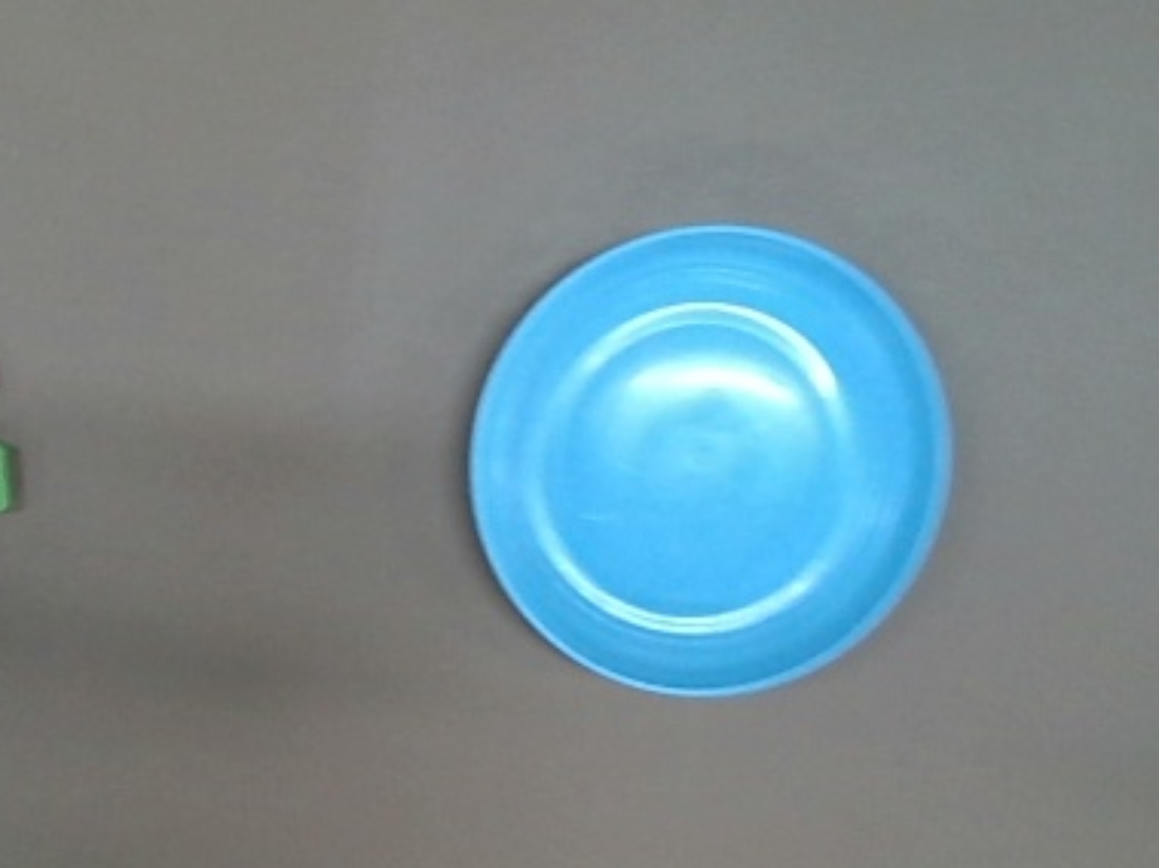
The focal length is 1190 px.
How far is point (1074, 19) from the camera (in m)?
0.479
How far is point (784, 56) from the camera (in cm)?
48.6
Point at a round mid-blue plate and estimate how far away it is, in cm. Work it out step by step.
Location: (714, 420)
Opposite edges: (472, 461), (949, 461)
Size in pixels = 949 - 472 = 477 px
Real size: about 19.9 cm
Depth = focal length * real size / size in pixels = 1190 * 19.9 / 477 = 49.6 cm
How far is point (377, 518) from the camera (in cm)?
52.9
